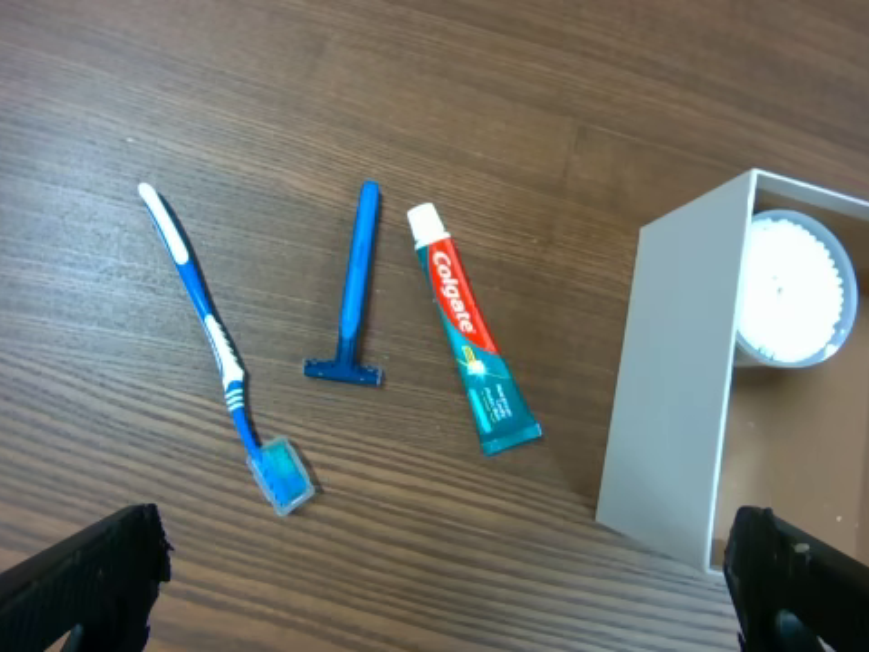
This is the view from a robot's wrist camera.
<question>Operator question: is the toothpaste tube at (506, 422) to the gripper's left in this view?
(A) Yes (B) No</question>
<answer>B</answer>
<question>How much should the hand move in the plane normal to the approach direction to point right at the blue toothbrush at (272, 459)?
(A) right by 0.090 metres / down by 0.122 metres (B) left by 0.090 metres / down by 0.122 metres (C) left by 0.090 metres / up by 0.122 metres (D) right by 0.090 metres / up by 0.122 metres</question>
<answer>B</answer>
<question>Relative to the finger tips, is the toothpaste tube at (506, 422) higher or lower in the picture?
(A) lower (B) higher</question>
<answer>B</answer>
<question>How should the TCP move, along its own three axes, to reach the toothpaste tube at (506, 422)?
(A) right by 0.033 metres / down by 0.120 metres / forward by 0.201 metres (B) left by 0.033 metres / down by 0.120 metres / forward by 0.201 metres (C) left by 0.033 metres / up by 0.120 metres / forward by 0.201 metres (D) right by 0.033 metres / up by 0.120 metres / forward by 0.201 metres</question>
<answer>A</answer>
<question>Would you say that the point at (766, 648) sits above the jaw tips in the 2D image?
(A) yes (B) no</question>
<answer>B</answer>
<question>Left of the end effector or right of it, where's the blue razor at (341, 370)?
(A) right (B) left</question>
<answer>B</answer>
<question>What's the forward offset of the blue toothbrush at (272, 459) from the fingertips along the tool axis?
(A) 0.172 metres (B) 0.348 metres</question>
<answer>A</answer>
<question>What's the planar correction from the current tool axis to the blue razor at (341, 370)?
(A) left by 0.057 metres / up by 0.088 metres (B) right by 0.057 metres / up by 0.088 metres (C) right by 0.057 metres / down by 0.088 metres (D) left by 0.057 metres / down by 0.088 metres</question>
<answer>D</answer>
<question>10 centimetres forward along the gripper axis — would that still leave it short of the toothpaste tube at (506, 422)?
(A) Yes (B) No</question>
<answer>A</answer>
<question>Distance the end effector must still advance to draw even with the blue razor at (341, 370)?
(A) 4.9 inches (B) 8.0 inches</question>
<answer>B</answer>
